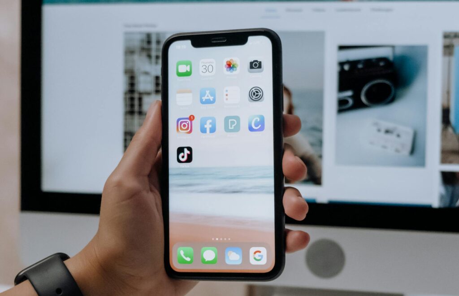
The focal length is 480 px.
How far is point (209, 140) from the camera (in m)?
0.293
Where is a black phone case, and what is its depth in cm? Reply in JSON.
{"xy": [279, 149], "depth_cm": 28.4}
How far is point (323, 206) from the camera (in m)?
0.333
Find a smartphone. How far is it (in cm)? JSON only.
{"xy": [222, 155], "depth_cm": 29.0}
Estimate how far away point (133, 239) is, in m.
0.285
